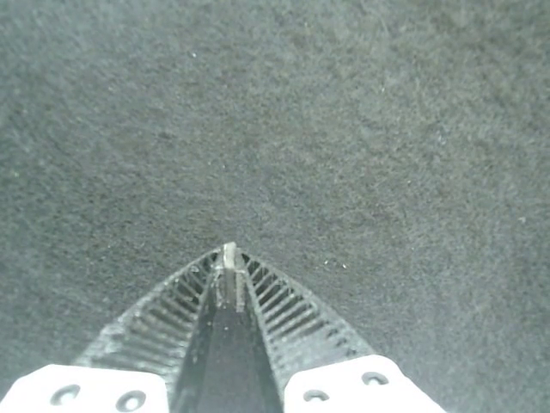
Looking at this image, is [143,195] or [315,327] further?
[143,195]

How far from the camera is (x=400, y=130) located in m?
0.14

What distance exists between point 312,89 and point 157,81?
52 millimetres

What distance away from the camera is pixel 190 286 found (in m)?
0.11

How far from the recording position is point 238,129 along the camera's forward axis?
13.3cm

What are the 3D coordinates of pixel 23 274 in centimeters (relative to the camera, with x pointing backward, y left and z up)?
(-12.9, 8.0, -2.4)

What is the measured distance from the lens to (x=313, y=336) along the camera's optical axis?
9.1 cm

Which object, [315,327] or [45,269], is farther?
[45,269]

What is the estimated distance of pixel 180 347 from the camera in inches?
3.49

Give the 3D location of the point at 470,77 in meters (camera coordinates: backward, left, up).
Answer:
(-0.137, -0.071, 0.043)

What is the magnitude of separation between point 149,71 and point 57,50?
31 millimetres

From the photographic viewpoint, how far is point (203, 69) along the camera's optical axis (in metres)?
0.13

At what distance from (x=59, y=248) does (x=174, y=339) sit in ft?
0.21

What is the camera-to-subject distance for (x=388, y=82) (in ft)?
0.44

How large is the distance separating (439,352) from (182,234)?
97mm

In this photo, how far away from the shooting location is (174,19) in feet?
0.43

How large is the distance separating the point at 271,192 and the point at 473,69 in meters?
0.08

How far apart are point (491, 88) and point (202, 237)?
113 millimetres

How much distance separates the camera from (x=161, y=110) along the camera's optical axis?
13.2 cm

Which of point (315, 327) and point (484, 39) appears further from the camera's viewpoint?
point (484, 39)

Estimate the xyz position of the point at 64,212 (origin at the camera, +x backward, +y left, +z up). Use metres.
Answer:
(-0.130, 0.067, -0.004)
